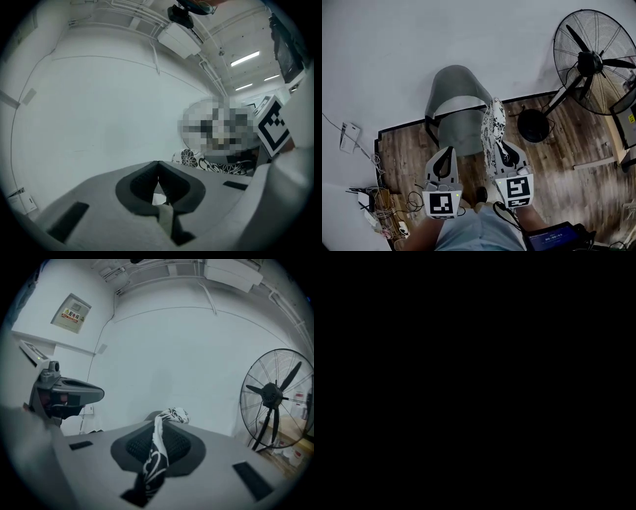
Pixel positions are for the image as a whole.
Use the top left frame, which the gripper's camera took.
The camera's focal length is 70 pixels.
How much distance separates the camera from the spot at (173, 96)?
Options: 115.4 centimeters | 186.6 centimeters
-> 115.4 centimeters
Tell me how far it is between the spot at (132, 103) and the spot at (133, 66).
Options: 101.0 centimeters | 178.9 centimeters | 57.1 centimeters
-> 57.1 centimeters
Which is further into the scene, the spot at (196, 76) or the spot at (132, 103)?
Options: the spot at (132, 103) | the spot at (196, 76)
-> the spot at (196, 76)
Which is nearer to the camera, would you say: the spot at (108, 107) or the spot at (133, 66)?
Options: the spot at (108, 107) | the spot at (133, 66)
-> the spot at (108, 107)
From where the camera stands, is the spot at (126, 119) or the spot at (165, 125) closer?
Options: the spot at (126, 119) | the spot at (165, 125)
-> the spot at (126, 119)
